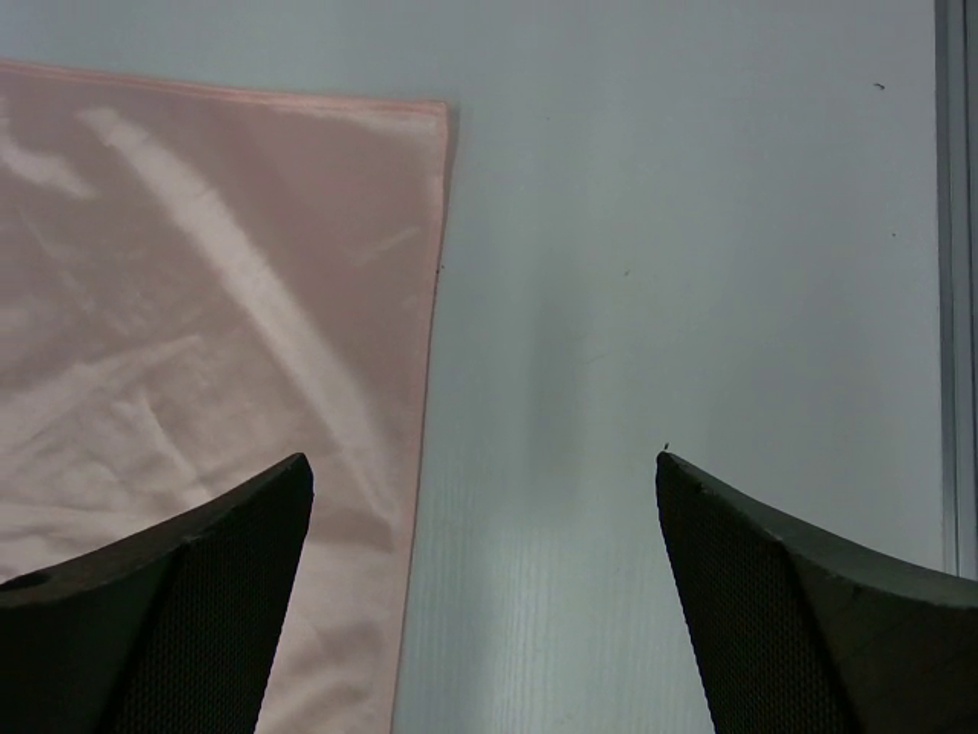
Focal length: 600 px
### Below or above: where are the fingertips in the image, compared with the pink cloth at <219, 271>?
below

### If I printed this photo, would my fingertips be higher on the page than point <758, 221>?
no

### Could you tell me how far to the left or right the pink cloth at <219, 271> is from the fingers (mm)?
140 to the left

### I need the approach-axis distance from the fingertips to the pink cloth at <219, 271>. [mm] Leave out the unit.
167

